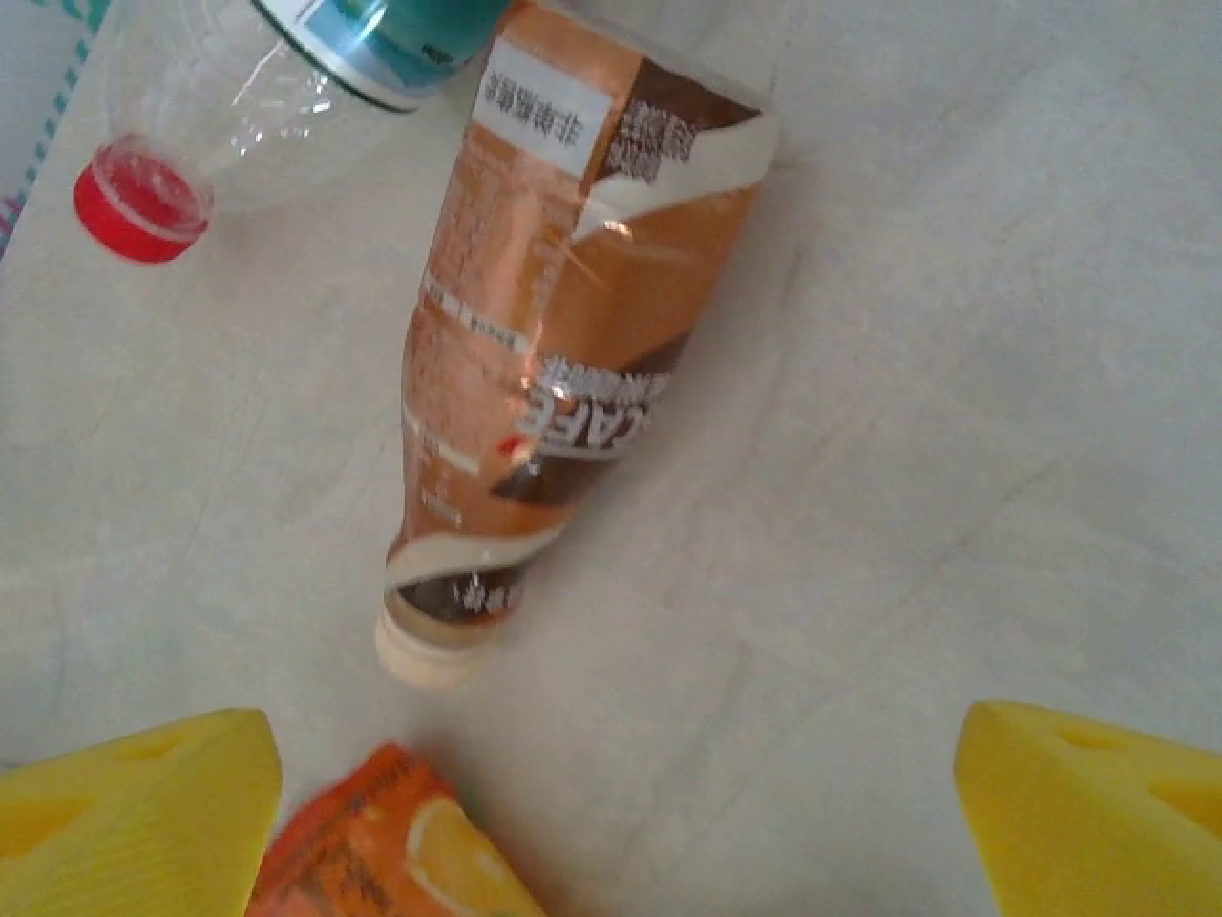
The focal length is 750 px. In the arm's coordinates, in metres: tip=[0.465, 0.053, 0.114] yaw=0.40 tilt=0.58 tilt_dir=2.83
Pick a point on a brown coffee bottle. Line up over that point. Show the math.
Brown coffee bottle: at (554, 344)
Going straight down, the gripper lands at: (796, 571)
Error right in the picture ≈ -0.033 m
Error up in the picture ≈ 0.053 m
Picture right, in the arm's axes = (cos(yaw), sin(yaw)) = (cos(0.40), sin(0.40)) = (0.921, 0.389)
Picture up, in the arm's axes = (-sin(yaw), cos(yaw)) = (-0.389, 0.921)
Move = error right · picture right + error up · picture up = -0.033 · (0.921, 0.389) + 0.053 · (-0.389, 0.921) = (-0.051, 0.036) m
Target = tip + move = (0.465, 0.053) + (-0.051, 0.036) = (0.414, 0.089) m
Length of the move = √((-0.051)² + 0.036²) = 0.062 m
Lined up before the move (within 0.02 m)? 0.062 ≥ 0.02, so no
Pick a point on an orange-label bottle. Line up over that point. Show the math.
Orange-label bottle: at (392, 860)
Going straight down, the gripper lands at: (796, 571)
Error right in the picture ≈ -0.094 m
Error up in the picture ≈ -0.075 m
Picture right, in the arm's axes = (cos(yaw), sin(yaw)) = (cos(0.40), sin(0.40)) = (0.921, 0.389)
Picture up, in the arm's axes = (-sin(yaw), cos(yaw)) = (-0.389, 0.921)
Move = error right · picture right + error up · picture up = -0.094 · (0.921, 0.389) + (-0.075) · (-0.389, 0.921) = (-0.057, -0.106) m
Target = tip + move = (0.465, 0.053) + (-0.057, -0.106) = (0.408, -0.053) m
Length of the move = √((-0.057)² + (-0.106)²) = 0.120 m
Lined up before the move (within 0.02 m)? 0.120 ≥ 0.02, so no
